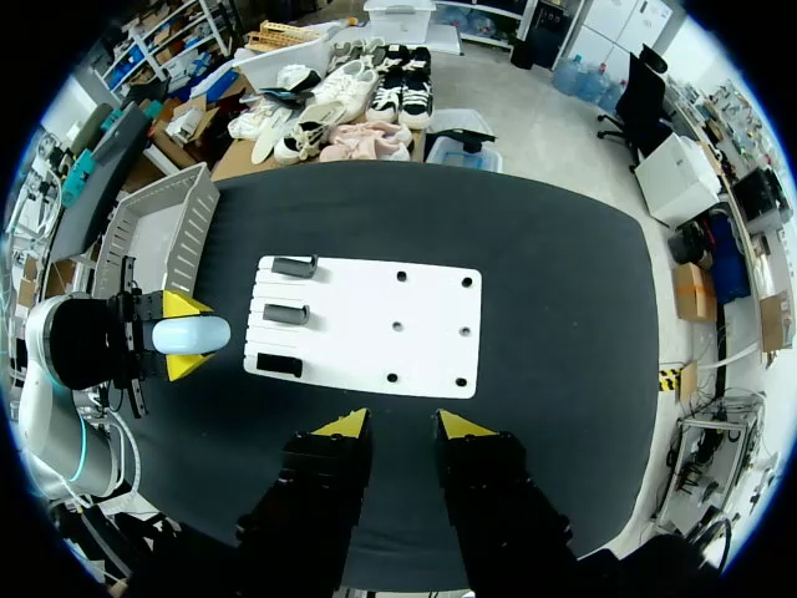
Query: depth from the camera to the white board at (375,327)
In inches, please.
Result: ~12.2 inches
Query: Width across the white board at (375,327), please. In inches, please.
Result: ~6.2 inches
